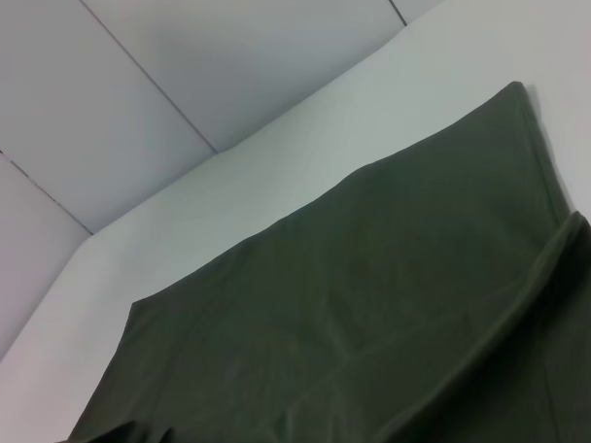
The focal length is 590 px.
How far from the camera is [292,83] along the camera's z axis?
0.94 meters

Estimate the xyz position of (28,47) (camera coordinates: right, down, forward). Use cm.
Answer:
(-44.2, -29.0, 99.4)

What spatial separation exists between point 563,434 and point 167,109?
0.86 m

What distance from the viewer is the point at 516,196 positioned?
1.389ft

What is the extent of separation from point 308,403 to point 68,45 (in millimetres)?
798

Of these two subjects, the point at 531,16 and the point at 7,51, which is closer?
the point at 531,16

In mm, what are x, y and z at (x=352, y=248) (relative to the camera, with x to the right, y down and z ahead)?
(50, 24, 520)

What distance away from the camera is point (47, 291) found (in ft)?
3.74

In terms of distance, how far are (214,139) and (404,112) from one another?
45.7cm

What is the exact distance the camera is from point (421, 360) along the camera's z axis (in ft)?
1.20

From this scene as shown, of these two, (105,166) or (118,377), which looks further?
(105,166)

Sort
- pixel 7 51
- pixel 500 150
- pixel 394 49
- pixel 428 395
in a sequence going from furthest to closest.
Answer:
pixel 7 51
pixel 394 49
pixel 500 150
pixel 428 395

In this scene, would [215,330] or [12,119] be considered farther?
[12,119]

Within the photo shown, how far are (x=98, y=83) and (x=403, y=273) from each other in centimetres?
75.4

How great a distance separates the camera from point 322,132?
785mm

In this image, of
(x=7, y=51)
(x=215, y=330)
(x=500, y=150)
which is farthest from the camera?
(x=7, y=51)

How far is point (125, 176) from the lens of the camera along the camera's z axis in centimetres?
112.8

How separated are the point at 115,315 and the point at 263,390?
1.331ft

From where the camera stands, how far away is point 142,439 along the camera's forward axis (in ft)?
1.70

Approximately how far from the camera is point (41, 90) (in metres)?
1.05

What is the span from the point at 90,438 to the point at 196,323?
0.470ft

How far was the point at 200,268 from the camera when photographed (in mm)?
716

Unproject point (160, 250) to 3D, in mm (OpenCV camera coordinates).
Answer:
(-198, 42, 870)
